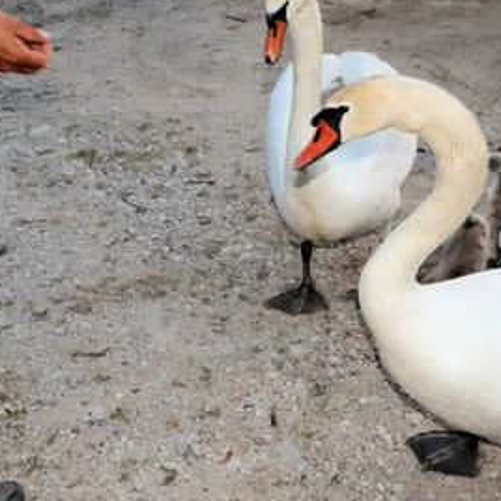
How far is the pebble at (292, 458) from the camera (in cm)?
383.6
